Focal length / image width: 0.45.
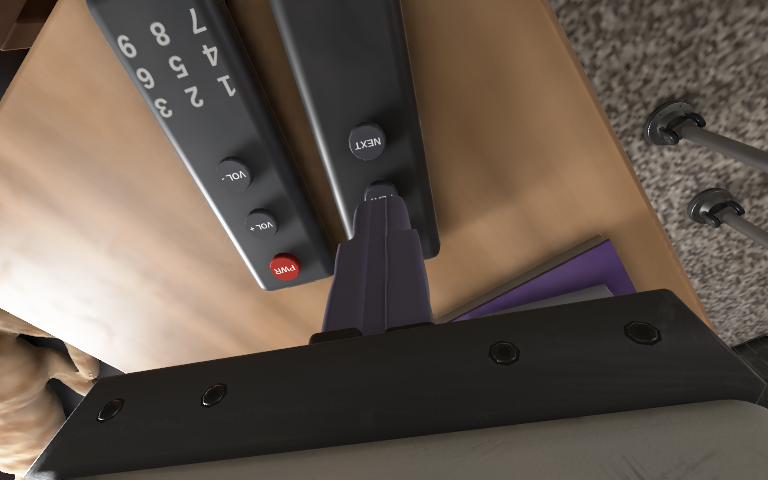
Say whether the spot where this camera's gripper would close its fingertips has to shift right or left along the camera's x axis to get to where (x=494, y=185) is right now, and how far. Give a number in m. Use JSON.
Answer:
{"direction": "right", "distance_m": 0.057}

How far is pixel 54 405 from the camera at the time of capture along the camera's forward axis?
2.026 ft

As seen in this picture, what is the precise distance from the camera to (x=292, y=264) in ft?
0.613

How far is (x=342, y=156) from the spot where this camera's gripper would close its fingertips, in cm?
3.4

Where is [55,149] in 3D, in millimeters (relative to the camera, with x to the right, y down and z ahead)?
(-161, -44, 177)

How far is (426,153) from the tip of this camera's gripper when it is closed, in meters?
0.047

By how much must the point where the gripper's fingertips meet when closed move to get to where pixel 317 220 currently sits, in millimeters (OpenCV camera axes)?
(-34, -1, 32)

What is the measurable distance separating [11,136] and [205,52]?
11.8cm

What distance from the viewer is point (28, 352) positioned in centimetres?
55.1

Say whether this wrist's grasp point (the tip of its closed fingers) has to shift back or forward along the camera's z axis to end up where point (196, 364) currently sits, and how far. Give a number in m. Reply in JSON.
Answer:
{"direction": "back", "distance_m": 0.081}

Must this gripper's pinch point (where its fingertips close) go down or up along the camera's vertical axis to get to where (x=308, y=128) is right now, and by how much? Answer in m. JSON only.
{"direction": "up", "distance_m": 0.044}

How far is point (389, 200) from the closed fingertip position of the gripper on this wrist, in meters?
0.013

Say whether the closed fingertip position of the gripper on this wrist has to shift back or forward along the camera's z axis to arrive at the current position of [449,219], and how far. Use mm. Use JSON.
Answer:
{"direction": "forward", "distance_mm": 45}

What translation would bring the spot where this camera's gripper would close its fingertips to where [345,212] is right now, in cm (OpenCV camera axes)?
(-1.9, -0.4, 2.3)

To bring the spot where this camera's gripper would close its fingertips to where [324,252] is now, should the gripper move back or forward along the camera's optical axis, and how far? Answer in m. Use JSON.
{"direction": "forward", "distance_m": 0.038}

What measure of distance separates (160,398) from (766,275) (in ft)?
4.983

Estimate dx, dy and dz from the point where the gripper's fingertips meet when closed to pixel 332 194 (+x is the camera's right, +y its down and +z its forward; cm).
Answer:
(-2.7, -1.5, 3.7)

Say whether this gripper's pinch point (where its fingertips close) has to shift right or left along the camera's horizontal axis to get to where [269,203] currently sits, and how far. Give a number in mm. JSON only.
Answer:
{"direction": "left", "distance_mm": 55}

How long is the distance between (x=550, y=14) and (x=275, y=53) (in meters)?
0.115

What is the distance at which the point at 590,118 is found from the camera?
16.9 centimetres
